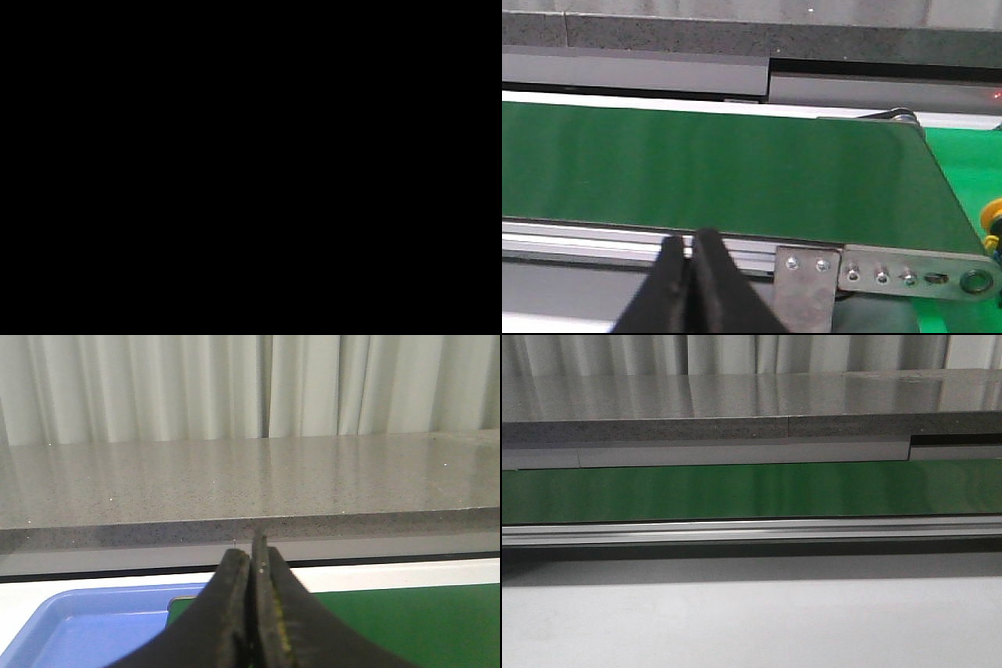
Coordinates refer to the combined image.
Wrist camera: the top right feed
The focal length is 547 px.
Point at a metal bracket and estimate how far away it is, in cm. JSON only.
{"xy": [807, 288], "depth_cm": 29.5}
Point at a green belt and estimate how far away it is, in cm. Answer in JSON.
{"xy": [634, 164], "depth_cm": 35.9}
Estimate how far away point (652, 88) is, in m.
0.619
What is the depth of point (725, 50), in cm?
57.6
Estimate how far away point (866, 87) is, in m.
0.587
